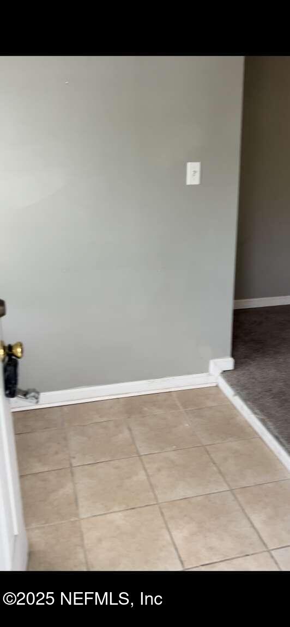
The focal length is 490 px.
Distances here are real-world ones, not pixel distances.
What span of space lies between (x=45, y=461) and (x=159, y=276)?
106 cm

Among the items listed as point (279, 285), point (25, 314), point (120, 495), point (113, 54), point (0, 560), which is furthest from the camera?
point (279, 285)

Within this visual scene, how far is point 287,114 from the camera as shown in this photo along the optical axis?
3.40 m

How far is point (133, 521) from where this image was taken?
1.82 m

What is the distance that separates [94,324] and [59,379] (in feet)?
1.17

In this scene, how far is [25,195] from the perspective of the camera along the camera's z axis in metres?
2.22

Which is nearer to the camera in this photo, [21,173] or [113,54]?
[113,54]

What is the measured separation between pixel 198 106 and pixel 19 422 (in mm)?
1770

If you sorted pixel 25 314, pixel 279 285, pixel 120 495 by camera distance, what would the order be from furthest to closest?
pixel 279 285 → pixel 25 314 → pixel 120 495

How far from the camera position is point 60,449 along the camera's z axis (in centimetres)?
225

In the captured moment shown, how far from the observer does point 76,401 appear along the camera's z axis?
2625 millimetres

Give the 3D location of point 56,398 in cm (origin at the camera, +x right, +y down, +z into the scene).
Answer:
(-47, 45, 260)

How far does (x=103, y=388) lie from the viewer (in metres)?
2.65

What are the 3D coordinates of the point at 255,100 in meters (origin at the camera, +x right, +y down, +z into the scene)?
(0.75, -1.44, 3.30)

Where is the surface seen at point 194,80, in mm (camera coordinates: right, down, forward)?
(228, -1080, 2266)

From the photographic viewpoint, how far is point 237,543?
171 centimetres

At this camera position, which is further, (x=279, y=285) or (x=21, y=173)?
(x=279, y=285)

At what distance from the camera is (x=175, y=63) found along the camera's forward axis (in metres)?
2.22

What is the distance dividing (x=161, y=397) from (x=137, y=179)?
3.81ft

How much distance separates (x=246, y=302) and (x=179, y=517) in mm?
2228

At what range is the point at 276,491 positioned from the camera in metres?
1.97

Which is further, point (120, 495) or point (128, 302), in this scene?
point (128, 302)

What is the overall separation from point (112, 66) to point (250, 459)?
183 cm
